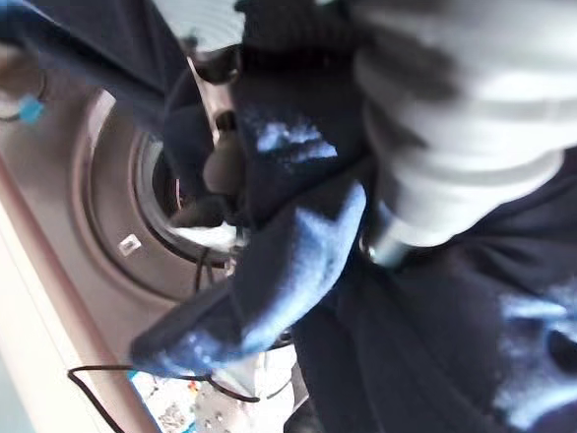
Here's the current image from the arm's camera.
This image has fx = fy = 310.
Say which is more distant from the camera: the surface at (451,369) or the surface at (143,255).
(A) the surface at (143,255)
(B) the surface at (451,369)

A

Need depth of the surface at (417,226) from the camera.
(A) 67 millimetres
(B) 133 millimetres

A

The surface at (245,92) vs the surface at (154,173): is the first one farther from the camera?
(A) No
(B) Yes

A

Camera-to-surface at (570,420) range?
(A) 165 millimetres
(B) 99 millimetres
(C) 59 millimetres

C

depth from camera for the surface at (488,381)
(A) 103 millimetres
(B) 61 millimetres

B

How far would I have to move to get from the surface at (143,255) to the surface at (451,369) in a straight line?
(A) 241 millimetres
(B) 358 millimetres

B

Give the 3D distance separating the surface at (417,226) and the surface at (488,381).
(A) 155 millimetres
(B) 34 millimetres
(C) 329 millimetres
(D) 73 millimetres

B

